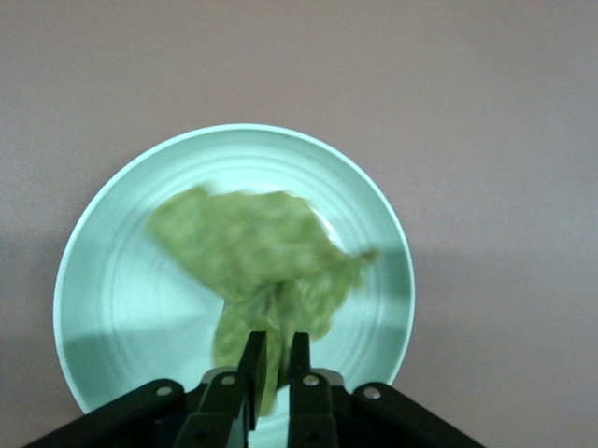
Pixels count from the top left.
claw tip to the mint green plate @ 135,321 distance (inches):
3.6
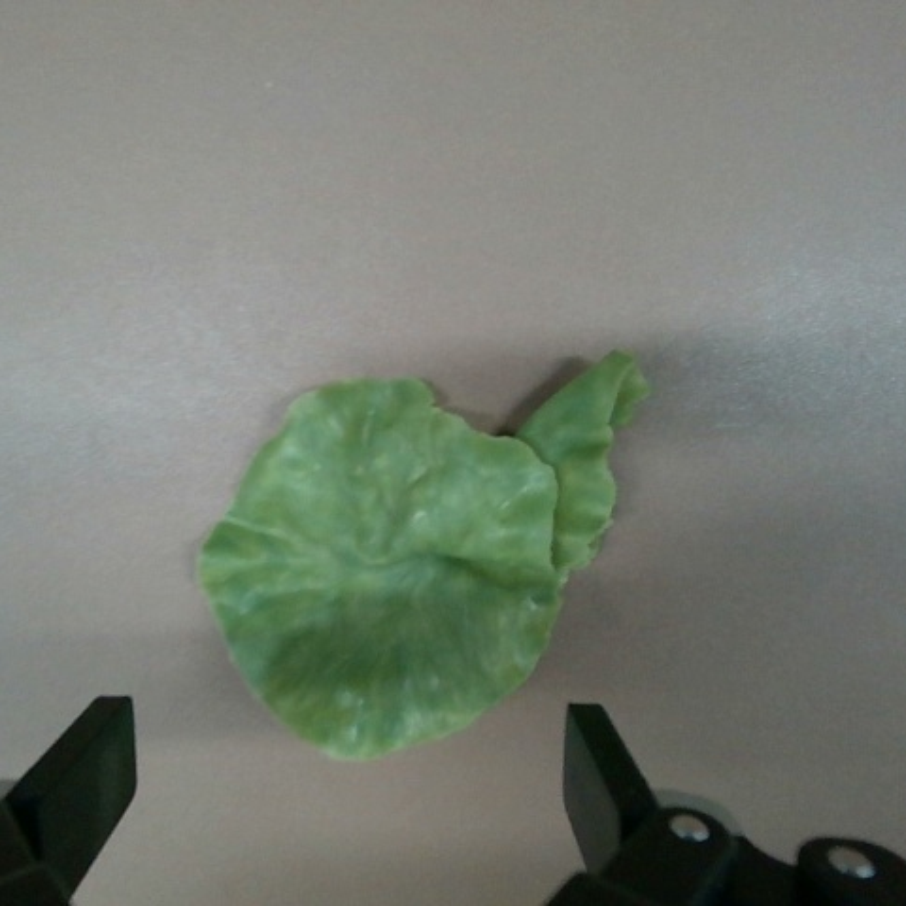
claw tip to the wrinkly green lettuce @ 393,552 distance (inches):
2.6
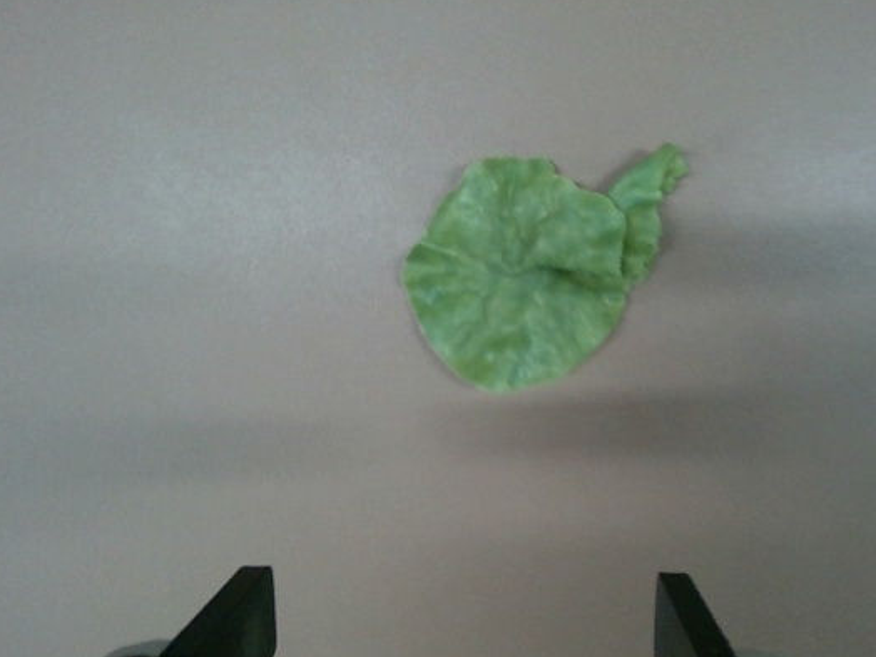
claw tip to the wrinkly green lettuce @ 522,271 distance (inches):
7.4
